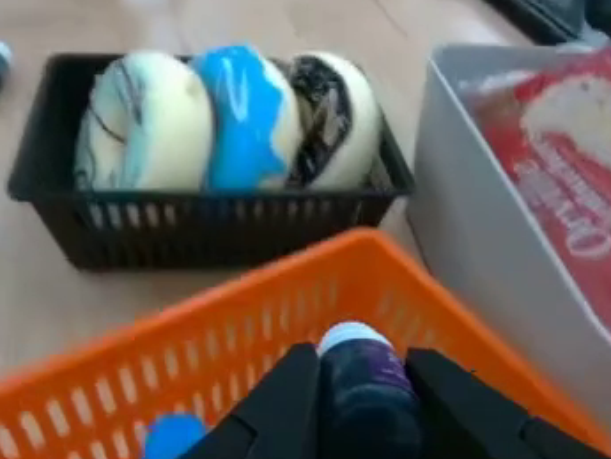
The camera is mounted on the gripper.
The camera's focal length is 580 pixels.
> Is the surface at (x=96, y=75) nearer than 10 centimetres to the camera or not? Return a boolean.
false
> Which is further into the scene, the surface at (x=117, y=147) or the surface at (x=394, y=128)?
surface at (x=394, y=128)
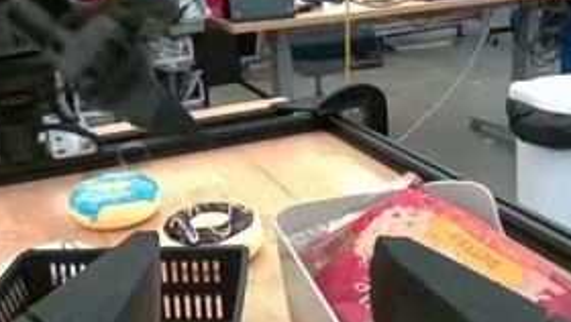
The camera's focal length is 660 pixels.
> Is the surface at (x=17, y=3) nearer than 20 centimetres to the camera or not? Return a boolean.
false
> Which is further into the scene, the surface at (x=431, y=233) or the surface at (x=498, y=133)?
surface at (x=498, y=133)
